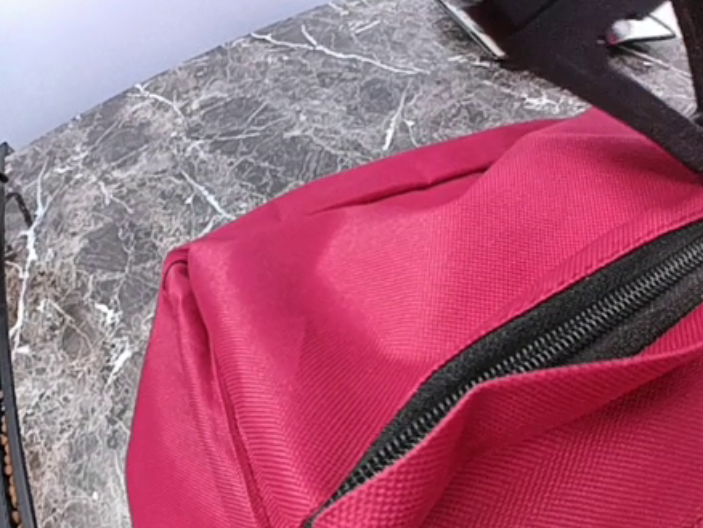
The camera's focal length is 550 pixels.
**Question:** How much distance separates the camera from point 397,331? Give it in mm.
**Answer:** about 150 mm

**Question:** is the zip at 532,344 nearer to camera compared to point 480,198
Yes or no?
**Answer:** yes

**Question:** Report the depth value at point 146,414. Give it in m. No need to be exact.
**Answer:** about 0.23 m

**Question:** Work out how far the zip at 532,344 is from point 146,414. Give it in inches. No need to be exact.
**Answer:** about 7 in

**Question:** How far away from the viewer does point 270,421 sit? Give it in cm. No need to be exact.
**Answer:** about 15 cm

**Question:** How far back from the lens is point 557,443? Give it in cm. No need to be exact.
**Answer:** about 11 cm

